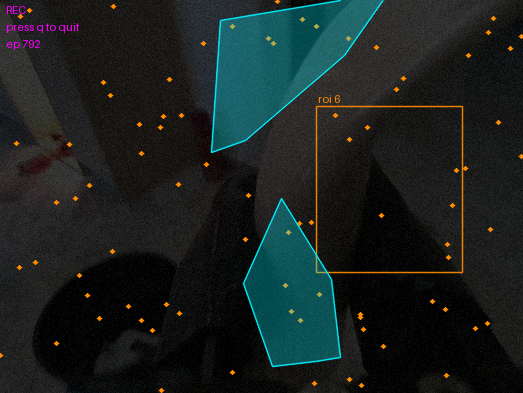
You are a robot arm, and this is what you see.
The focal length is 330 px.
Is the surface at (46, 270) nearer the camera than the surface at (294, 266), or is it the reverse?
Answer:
surface at (294, 266)
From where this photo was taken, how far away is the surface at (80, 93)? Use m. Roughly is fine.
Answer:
1.05
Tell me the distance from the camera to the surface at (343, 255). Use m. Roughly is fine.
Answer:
0.07
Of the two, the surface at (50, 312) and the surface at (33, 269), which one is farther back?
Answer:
surface at (33, 269)
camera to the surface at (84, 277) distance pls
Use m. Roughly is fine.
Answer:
0.74
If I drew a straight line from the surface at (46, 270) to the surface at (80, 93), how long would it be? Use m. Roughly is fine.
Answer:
0.58
